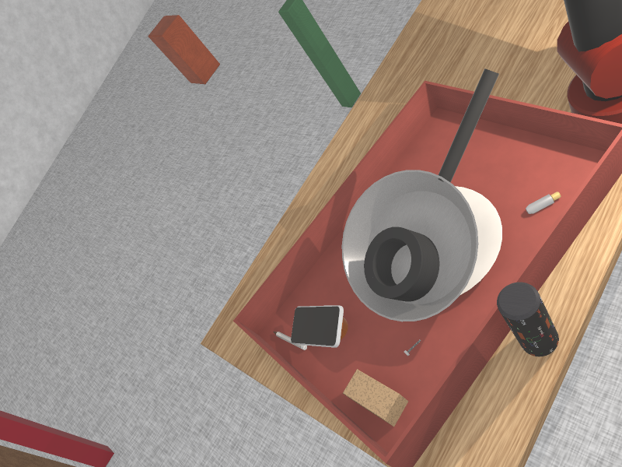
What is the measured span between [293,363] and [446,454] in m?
0.317

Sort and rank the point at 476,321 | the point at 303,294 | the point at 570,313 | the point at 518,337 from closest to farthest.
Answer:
the point at 518,337
the point at 570,313
the point at 476,321
the point at 303,294

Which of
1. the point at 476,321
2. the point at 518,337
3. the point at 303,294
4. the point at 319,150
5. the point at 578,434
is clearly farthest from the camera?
the point at 319,150

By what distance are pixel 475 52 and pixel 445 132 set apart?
0.723ft

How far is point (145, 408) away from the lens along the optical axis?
7.193 ft

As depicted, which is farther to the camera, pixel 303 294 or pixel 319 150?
pixel 319 150

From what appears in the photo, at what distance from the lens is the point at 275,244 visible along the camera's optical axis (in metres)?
1.176

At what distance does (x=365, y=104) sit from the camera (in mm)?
1272

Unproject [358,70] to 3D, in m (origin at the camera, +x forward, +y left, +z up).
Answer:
(2.657, -0.231, 0.786)

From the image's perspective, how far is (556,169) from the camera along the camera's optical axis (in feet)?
3.020

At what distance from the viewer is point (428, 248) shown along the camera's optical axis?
0.842 metres

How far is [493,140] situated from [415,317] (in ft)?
1.277

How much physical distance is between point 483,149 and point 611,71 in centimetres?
25.0

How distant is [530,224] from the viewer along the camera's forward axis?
89.1 centimetres

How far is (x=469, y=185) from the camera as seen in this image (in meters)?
0.994

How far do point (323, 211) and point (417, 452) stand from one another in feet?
1.511

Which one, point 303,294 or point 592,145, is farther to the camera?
point 303,294

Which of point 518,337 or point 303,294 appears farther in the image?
point 303,294

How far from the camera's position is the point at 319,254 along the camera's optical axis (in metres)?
1.084

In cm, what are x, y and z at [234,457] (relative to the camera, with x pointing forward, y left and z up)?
(185.9, 25.9, -75.5)

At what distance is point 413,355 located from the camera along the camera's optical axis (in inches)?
34.42

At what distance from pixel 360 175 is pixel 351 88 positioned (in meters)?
1.528

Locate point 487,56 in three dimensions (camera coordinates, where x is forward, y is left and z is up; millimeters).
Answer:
(1150, -370, 370)
